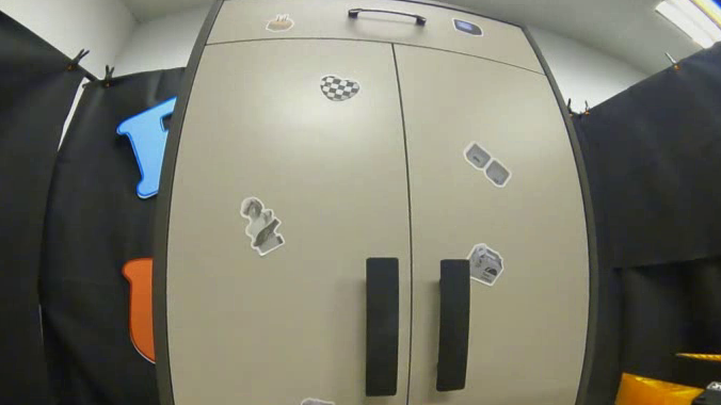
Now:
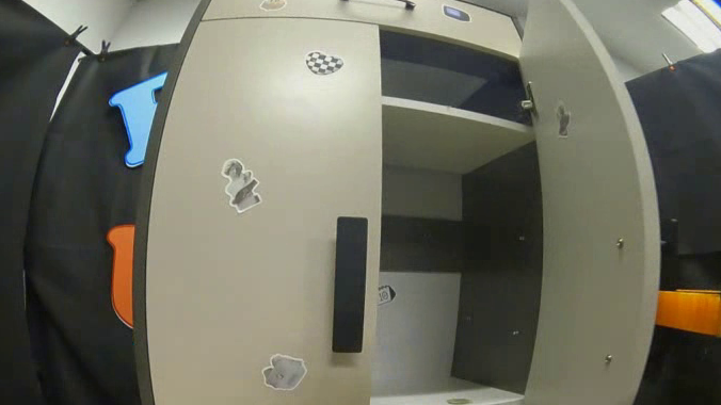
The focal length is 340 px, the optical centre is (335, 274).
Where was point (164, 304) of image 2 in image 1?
[188, 349]
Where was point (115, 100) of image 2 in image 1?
[123, 128]
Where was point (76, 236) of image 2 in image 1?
[91, 269]
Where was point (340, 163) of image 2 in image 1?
[364, 196]
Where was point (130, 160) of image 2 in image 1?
[143, 190]
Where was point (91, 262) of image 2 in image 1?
[108, 296]
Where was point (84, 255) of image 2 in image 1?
[101, 289]
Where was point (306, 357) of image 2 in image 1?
[338, 399]
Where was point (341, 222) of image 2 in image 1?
[371, 262]
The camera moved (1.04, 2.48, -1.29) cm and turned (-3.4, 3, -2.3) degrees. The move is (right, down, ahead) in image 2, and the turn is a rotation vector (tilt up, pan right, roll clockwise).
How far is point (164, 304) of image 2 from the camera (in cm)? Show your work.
In image 1: (188, 349)
Lens distortion: too large to triangulate
Depth: about 31.4 cm
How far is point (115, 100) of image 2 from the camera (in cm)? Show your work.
In image 1: (123, 128)
Lens distortion: too large to triangulate
Depth: about 66.3 cm
